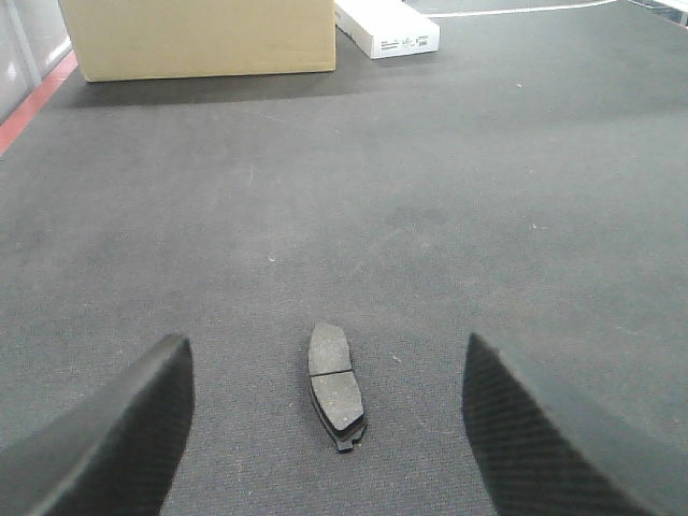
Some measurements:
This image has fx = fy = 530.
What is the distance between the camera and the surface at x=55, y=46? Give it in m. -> ~1.091 m
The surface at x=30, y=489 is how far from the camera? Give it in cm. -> ~6.3 cm
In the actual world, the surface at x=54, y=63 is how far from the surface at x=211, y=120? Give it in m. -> ~0.487 m
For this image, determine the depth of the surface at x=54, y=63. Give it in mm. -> ~1076 mm
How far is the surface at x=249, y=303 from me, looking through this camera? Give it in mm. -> ~477 mm
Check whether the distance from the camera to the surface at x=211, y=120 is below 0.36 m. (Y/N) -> N
